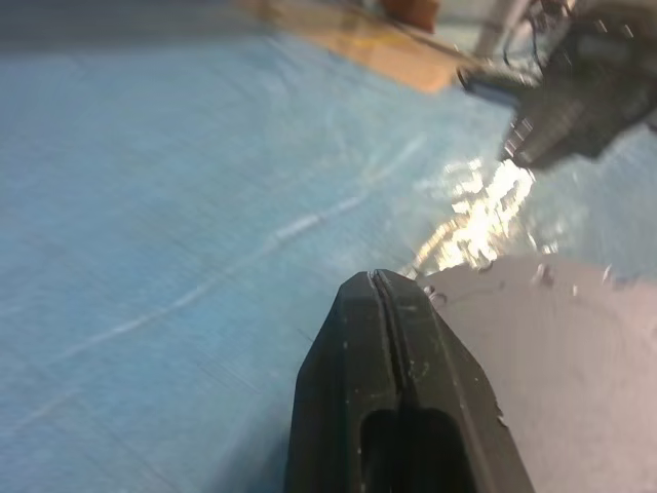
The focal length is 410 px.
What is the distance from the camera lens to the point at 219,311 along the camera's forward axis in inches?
6.48

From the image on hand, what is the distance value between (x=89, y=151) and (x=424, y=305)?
22.3cm

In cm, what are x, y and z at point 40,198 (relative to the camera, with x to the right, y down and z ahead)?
(-13.4, -2.5, 18.8)

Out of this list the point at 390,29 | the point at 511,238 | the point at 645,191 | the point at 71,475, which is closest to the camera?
the point at 71,475

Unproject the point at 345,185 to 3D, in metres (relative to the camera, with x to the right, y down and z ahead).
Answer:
(0.013, -0.044, 0.272)

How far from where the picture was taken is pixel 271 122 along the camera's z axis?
31.7cm

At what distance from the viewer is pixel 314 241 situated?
0.710 ft

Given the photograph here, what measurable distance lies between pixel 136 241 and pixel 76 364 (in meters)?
0.065

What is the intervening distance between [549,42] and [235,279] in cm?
17.8

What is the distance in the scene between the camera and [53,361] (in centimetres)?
13.2

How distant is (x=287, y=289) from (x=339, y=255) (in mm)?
41

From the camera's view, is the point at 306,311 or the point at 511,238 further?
the point at 511,238

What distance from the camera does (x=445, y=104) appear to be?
49.3 cm

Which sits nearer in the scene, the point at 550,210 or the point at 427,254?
the point at 427,254

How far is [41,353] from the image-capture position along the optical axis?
5.23 inches

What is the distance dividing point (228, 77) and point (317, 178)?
0.172 m

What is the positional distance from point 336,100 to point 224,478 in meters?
0.357

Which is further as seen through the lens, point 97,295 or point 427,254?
point 427,254

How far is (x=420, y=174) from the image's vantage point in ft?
1.042

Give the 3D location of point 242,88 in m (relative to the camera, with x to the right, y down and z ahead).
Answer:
(-0.075, -0.145, 0.359)

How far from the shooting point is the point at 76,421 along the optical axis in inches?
4.71

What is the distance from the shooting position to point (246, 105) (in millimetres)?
331

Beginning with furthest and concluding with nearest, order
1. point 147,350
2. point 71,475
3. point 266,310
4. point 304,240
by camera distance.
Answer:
point 304,240
point 266,310
point 147,350
point 71,475
